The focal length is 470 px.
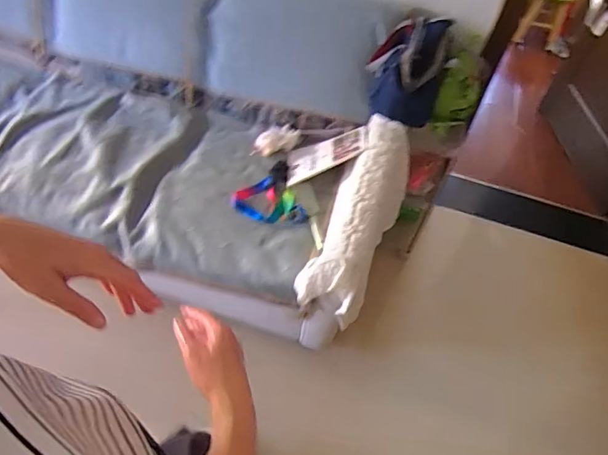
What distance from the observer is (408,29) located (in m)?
1.38

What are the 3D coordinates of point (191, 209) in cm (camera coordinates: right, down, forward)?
(-32.8, -5.1, 138.8)

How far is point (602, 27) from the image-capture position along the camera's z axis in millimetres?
2214

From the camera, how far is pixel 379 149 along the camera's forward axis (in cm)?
136.3

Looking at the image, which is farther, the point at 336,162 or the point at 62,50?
the point at 62,50

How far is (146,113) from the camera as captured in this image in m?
1.63

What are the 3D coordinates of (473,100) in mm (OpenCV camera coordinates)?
(520, -390, 1457)

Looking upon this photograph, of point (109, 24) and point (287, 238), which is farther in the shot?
point (109, 24)

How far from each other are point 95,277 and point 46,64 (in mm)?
1687

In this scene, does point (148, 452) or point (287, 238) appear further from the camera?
point (287, 238)

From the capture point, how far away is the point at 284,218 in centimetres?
139.6

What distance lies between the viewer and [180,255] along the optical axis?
1.38 m

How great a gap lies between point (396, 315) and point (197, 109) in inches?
50.40

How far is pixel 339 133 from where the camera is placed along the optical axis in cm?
160.0

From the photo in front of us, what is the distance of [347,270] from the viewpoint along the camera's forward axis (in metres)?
1.16

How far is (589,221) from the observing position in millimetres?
2096

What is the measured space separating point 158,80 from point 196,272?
2.469 feet

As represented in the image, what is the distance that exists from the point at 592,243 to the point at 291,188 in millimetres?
1418

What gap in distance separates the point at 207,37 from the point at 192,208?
2.083 ft

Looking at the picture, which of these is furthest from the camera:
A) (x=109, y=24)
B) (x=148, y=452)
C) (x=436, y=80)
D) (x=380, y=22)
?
(x=109, y=24)

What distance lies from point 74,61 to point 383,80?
3.817 feet

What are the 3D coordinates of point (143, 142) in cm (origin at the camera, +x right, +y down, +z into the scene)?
(-55.4, -29.4, 163.9)

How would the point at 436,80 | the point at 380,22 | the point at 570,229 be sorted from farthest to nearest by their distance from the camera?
the point at 570,229 > the point at 380,22 > the point at 436,80
